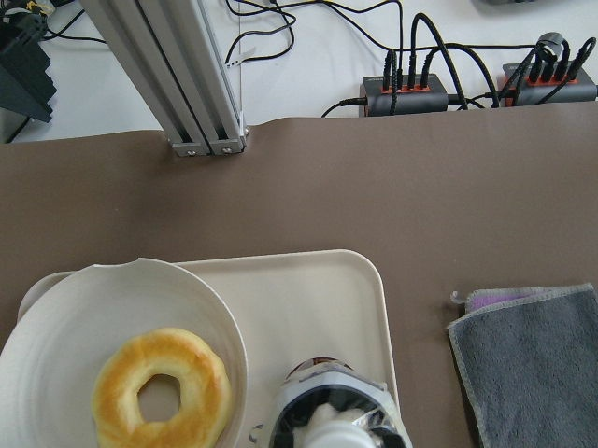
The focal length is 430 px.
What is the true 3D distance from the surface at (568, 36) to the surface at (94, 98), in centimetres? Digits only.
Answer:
62
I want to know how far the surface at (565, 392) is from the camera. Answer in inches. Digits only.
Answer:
13
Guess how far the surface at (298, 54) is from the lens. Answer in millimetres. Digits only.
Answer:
568
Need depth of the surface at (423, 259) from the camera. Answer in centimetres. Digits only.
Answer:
37
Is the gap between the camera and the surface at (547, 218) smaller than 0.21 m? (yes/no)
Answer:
no
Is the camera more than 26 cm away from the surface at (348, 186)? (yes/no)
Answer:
yes
